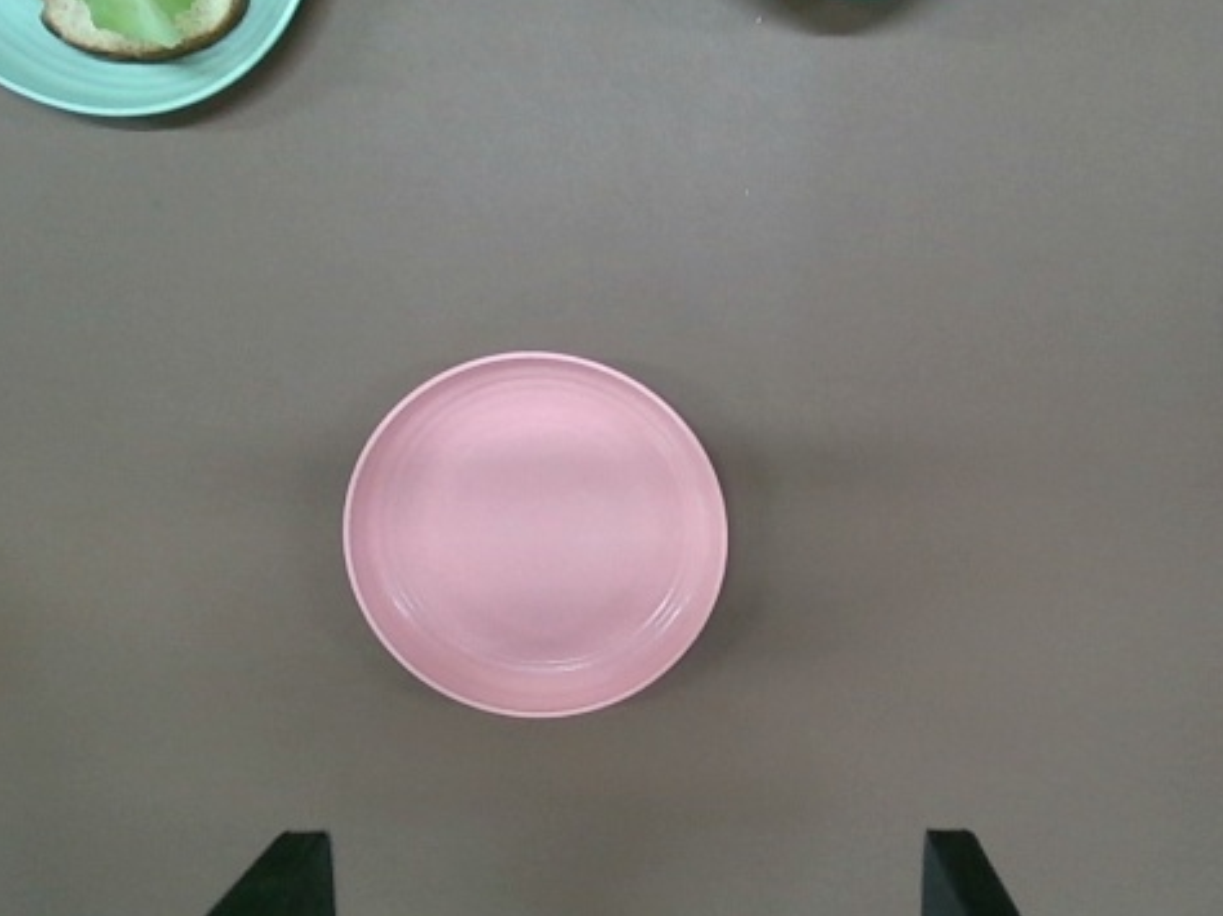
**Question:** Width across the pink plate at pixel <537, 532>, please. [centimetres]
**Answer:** Best guess: 19.9 centimetres.

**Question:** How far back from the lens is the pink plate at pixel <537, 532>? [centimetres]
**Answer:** Maybe 54.3 centimetres.

